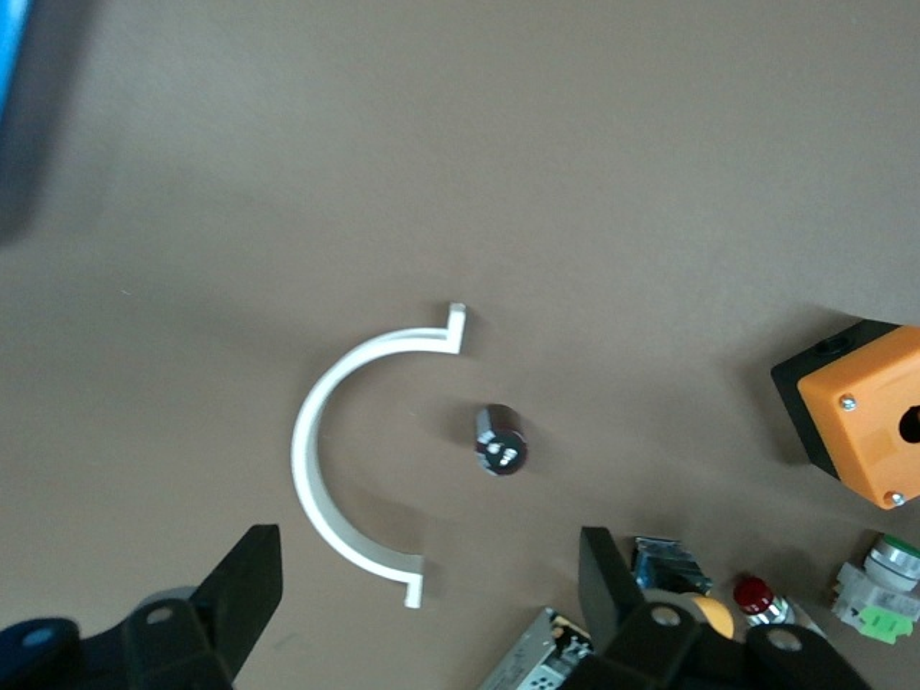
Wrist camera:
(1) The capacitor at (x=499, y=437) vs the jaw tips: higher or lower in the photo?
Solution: Higher.
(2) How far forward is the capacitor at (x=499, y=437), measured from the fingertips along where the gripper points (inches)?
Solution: 5.7 in.
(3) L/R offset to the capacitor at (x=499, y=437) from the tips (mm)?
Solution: 29 mm right.
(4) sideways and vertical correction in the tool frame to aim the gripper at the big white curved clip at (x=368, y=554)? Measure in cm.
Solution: 5.1 cm left and 8.4 cm down.
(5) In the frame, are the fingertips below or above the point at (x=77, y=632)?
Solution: Above.
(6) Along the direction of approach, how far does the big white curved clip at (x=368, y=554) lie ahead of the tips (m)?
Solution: 0.185 m.
